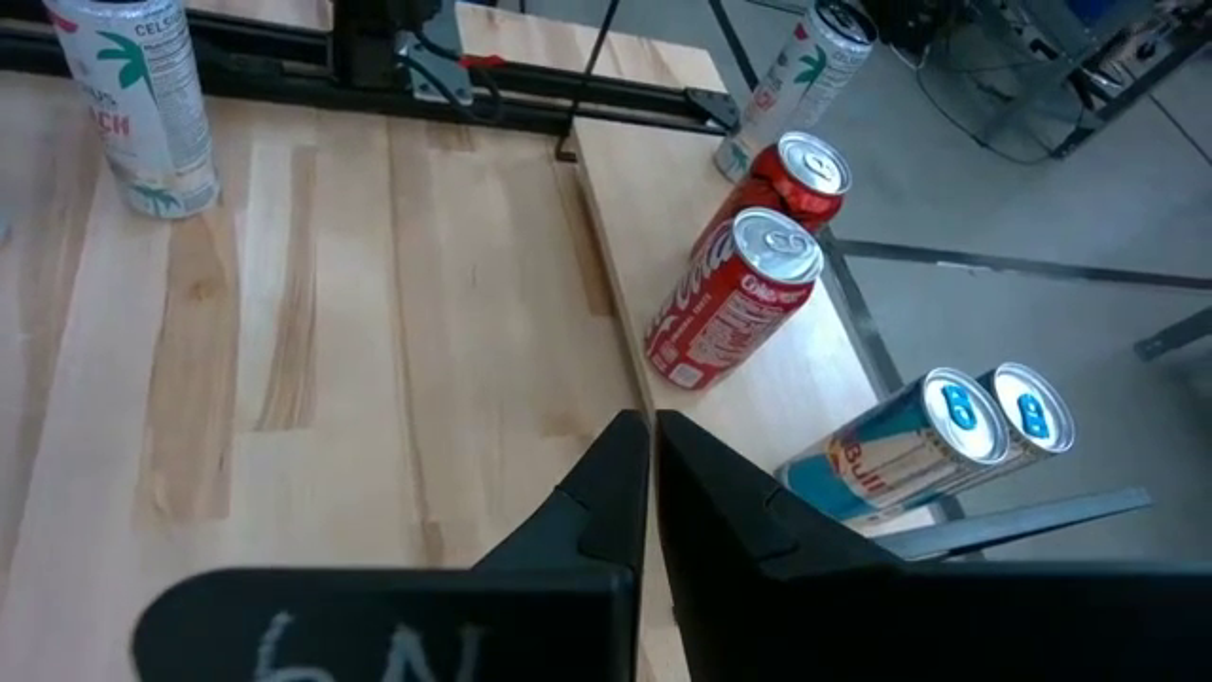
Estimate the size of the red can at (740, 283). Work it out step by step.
Physical size ≈ 12.7 cm
Opposite edges: (656, 368), (799, 225)
Size in the image = sqrt((799 - 656)^2 + (368 - 225)^2) = 202 px
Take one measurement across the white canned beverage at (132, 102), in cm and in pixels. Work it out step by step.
Physical size ≈ 5.9 cm
Opposite edges: (91, 117), (198, 78)
Size in the image = sqrt((198 - 91)^2 + (117 - 78)^2) = 114 px
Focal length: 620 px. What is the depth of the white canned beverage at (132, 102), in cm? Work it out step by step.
Distance from the camera = focal length * physical size / size in the image = 620 * 5.9 / 114 = 32.1 cm
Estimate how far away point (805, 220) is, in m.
0.396
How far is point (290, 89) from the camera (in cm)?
47.9
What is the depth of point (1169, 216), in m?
3.169
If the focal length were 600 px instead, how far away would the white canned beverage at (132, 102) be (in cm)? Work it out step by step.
Distance from the camera = focal length * physical size / size in the image = 600 * 5.9 / 114 = 31.1 cm
